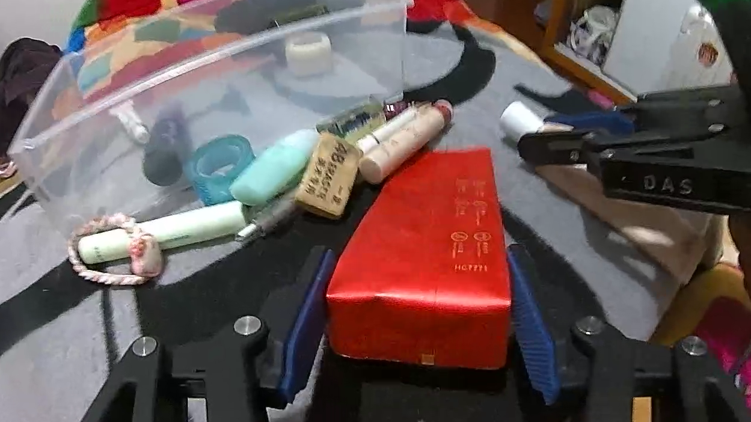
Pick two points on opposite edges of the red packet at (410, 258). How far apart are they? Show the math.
True span ≈ 5.3 cm
Edges: (340, 258), (505, 258)
Span in the image = 505 - 340 = 165 px
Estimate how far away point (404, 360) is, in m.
0.102
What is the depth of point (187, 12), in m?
0.253
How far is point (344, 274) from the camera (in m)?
0.109
